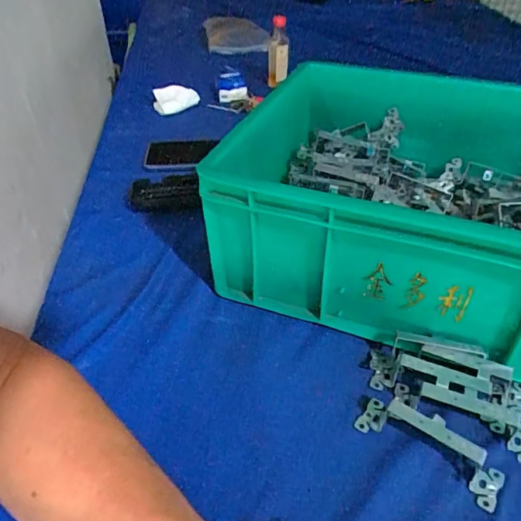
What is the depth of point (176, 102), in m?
0.794
